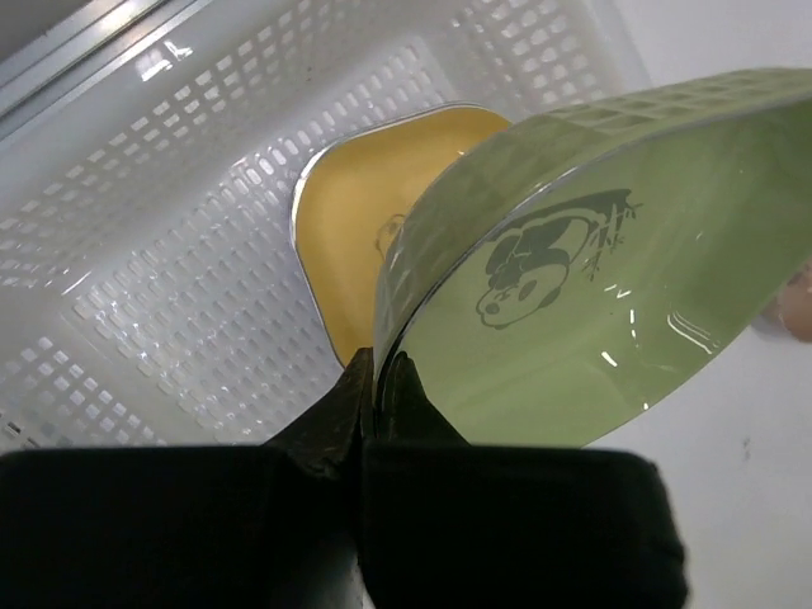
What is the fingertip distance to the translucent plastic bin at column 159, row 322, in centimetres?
~19.7 centimetres
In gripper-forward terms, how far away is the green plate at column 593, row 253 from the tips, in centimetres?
~4.9 centimetres
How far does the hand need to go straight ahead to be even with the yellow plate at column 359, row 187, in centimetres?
~13.3 centimetres
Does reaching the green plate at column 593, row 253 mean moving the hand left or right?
right
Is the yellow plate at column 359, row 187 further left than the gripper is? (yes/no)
yes
